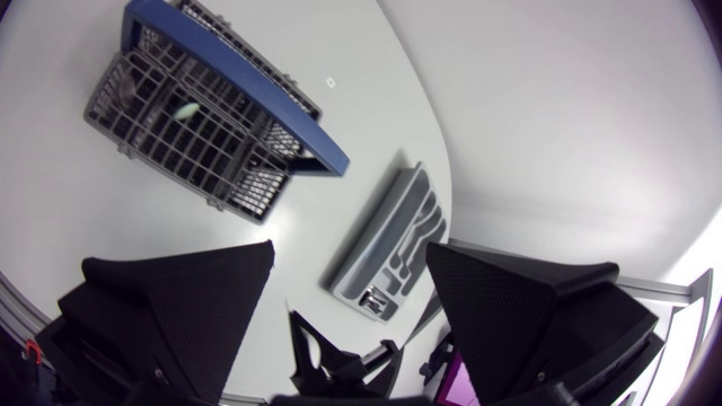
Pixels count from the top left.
**Question:** ok so the grey drawer organizer at pixel (x=395, y=227) and the surface at (x=475, y=196), which one is further away from the camera in this shot
**Answer:** surface at (x=475, y=196)

**Question:** Please report the distance between the lens and the surface at (x=220, y=283). Report lengths in cm. Round it. Digits only.
**Answer:** 7

**Question:** What's the as-the-crow-flies distance from the grey drawer organizer at pixel (x=395, y=227) to the surface at (x=404, y=161), in cm? Round it. Digits only.
**Answer:** 17

**Question:** I'd like the distance from the camera to the surface at (x=314, y=56). Report lengths in cm. Round it. Digits only.
**Answer:** 41

**Question:** Tell me how far into the scene the surface at (x=404, y=161) sits, measured from the camera. Report lengths in cm. Round it. Digits only.
**Answer:** 63

